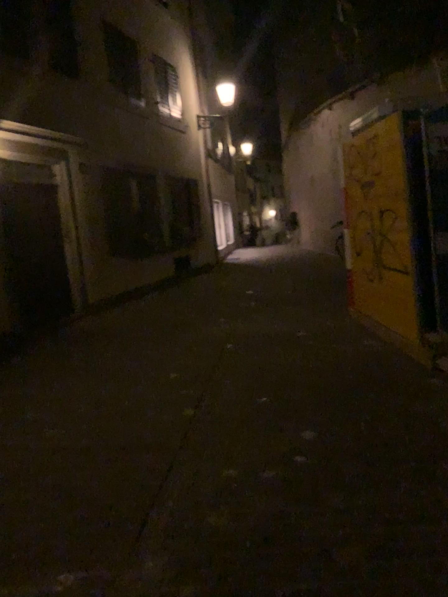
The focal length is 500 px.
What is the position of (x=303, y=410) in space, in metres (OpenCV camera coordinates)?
(0.60, 0.89, 3.77)

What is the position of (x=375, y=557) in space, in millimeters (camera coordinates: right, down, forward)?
(641, 1115, 2111)

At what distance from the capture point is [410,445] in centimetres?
300

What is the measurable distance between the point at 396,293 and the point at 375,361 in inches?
28.8

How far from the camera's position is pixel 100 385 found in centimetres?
482

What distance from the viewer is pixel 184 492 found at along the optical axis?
282 cm

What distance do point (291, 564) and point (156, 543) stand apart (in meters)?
0.67

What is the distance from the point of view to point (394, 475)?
106 inches

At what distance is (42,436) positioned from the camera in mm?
3742

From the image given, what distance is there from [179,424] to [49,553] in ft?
4.86

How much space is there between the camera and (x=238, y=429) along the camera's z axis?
141 inches

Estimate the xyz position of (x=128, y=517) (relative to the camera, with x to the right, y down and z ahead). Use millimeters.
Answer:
(-497, 1186, 2639)

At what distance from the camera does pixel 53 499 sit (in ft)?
9.45

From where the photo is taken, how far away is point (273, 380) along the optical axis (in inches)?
180

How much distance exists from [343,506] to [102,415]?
2.22 metres

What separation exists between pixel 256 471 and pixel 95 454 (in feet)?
3.74

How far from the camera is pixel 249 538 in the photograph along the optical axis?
2.34 m
